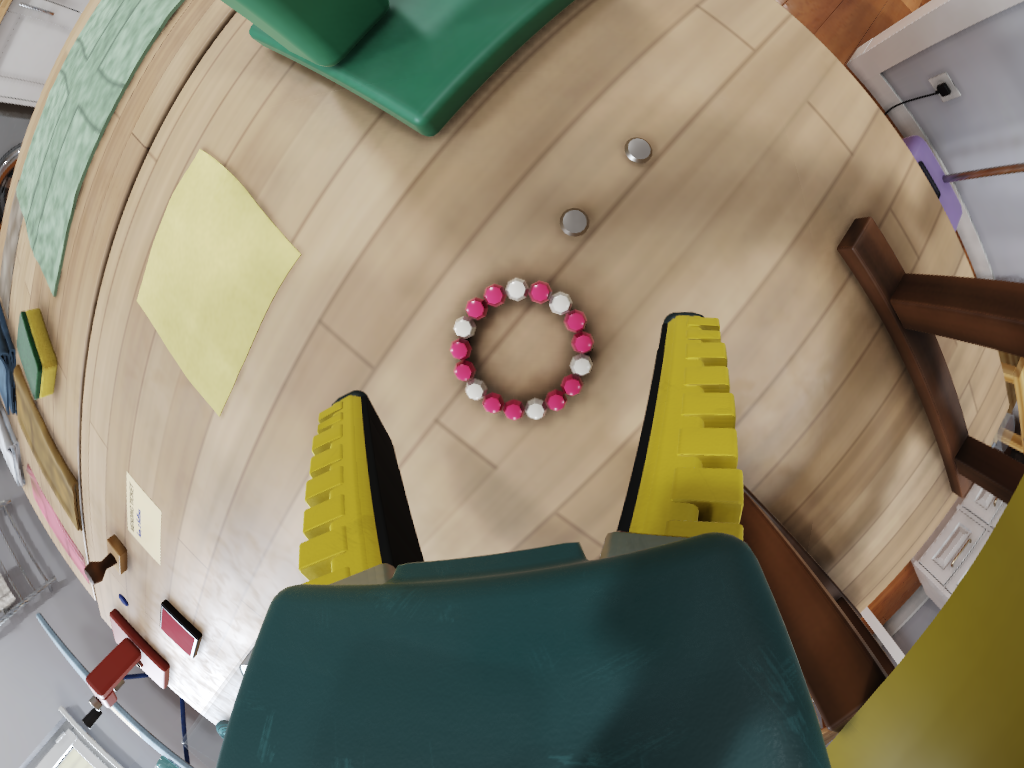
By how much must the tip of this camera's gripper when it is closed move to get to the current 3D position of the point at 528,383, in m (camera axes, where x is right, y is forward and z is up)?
(0.007, 0.055, 0.001)

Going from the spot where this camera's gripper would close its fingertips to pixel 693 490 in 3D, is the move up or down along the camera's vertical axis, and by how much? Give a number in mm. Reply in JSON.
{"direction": "down", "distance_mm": 18}

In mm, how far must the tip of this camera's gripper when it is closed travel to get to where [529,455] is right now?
74

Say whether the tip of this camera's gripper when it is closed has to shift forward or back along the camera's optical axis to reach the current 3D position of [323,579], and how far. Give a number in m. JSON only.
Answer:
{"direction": "back", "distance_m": 0.074}

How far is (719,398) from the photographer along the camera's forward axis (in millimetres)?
81

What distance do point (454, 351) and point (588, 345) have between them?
2.44 inches

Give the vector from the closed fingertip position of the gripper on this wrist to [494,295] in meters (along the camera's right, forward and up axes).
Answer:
(-0.009, 0.035, 0.041)

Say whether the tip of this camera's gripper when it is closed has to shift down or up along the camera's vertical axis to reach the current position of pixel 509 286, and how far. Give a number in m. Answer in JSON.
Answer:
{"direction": "up", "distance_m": 0.045}

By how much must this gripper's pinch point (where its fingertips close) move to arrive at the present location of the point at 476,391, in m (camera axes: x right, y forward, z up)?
(-0.018, 0.047, -0.003)

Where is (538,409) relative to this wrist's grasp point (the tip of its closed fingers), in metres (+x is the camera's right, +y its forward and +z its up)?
(0.011, 0.047, -0.011)

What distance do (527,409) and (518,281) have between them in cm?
6.0

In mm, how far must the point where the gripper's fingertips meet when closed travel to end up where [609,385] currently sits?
69

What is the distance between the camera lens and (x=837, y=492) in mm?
194

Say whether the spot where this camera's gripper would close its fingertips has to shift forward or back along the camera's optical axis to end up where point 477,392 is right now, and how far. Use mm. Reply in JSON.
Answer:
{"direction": "forward", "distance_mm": 47}

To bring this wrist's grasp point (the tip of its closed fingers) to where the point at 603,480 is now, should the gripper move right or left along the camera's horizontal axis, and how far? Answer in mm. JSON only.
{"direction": "right", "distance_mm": 48}

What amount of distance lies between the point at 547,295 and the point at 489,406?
5.9cm

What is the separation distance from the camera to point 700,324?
111mm

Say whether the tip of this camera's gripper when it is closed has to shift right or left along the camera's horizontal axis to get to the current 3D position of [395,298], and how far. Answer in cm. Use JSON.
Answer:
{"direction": "left", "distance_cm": 6.0}

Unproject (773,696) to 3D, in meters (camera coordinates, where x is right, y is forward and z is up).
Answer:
(0.026, 0.025, -0.031)

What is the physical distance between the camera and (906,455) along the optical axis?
0.183m
